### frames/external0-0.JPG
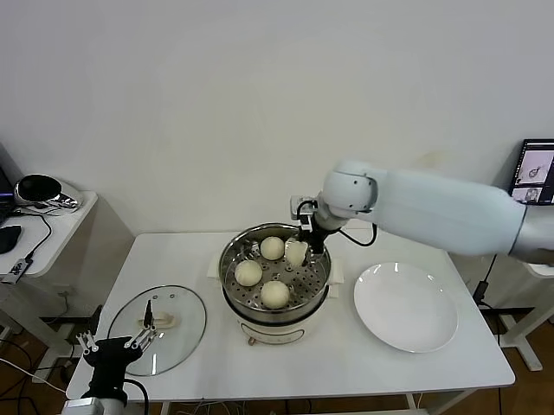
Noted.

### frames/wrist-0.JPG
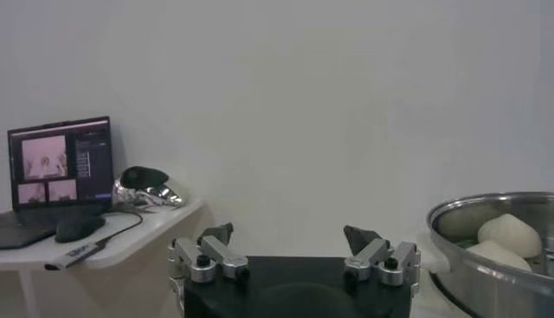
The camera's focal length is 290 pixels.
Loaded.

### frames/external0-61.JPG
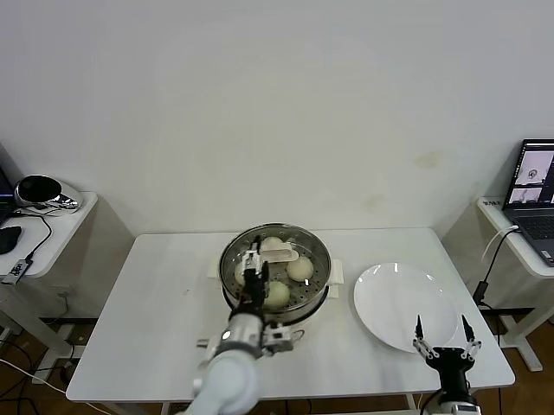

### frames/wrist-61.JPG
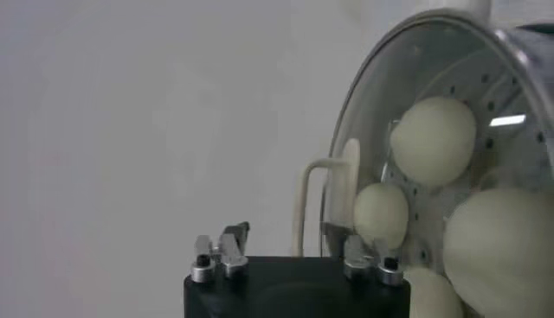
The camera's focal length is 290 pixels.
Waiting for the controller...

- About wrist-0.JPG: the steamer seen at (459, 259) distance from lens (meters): 0.318
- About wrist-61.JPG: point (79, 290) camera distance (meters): 0.552
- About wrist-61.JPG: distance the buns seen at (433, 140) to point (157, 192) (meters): 0.500
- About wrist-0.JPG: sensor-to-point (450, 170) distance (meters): 0.667
